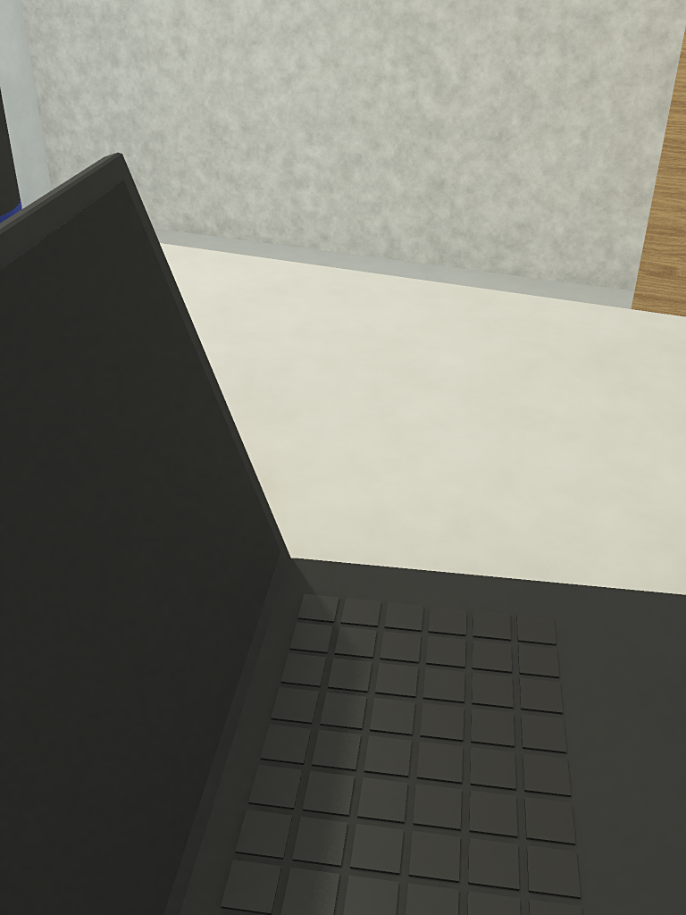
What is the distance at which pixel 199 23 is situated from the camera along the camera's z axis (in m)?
3.455

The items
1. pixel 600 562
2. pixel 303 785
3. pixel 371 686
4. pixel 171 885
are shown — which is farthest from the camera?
pixel 600 562

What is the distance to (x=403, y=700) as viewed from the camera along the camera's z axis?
0.348 meters

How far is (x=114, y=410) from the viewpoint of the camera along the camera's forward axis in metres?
0.292

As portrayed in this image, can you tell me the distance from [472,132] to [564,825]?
3310mm

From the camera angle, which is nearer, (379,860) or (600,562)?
(379,860)

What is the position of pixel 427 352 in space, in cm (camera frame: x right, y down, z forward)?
(6.2, -7.7, 65.0)

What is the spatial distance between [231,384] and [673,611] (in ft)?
1.077

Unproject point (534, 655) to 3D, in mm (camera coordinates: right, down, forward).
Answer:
(80, 82, 368)

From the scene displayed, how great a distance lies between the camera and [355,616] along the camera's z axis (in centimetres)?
38.7

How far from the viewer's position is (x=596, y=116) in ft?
10.260

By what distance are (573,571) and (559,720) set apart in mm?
111

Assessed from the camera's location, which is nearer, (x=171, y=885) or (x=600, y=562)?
(x=171, y=885)

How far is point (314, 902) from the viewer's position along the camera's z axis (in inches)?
10.84

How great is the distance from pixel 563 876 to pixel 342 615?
0.142 meters

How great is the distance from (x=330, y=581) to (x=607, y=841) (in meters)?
0.164

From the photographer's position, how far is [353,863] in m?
0.287

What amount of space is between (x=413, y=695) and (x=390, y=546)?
114mm

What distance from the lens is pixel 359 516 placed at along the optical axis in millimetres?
473

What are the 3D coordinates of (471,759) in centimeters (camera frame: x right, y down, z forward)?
(4.7, 11.0, 32.3)

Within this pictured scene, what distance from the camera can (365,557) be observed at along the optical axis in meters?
0.444

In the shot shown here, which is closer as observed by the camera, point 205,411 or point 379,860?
point 379,860

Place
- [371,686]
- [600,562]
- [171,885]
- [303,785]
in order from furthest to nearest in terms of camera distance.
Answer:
[600,562] > [371,686] > [303,785] > [171,885]
